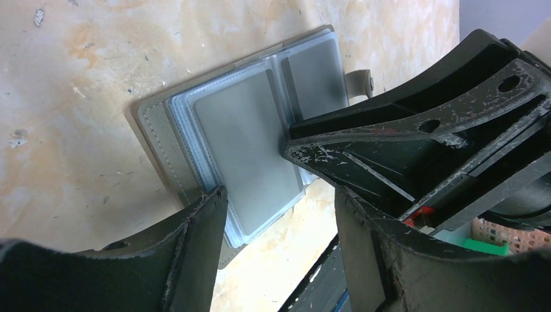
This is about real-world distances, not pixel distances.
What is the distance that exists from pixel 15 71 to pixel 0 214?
0.164ft

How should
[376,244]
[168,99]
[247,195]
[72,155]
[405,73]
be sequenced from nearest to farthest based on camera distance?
[376,244]
[72,155]
[168,99]
[247,195]
[405,73]

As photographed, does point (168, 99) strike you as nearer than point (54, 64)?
No

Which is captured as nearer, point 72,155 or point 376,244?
point 376,244

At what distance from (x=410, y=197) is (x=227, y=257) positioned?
11.3 cm

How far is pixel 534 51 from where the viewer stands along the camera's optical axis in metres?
0.139

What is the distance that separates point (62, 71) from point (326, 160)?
0.130 metres

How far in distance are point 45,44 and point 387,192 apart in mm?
177

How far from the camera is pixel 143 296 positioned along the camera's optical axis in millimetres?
60

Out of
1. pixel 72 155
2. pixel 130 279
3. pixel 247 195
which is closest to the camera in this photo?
pixel 130 279

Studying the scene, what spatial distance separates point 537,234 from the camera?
1.984 feet

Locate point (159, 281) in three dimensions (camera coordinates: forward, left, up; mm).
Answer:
(67, 29, -30)

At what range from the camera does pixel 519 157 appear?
5.06 inches

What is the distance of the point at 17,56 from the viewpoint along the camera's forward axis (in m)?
0.095

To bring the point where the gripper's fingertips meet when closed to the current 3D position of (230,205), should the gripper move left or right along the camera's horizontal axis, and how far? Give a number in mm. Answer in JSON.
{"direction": "left", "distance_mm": 28}

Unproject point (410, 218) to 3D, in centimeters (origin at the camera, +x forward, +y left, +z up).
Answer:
(16.4, -7.6, -3.6)

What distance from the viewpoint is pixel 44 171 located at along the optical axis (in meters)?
0.104

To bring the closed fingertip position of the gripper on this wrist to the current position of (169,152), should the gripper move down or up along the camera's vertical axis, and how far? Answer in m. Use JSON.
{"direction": "up", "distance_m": 0.021}

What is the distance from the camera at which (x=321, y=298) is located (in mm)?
254

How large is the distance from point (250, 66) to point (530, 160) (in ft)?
0.467

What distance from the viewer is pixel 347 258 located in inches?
4.80

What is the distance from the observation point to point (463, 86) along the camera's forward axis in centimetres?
14.7

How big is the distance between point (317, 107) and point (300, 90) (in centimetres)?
2.1

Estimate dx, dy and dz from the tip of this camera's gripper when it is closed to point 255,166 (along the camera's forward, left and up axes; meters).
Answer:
(0.021, 0.015, 0.013)

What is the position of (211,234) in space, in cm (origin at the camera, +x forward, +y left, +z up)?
(11.5, 2.8, -3.2)

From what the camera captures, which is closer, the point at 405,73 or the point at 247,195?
the point at 247,195

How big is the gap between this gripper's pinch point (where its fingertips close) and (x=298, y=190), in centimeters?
5.5
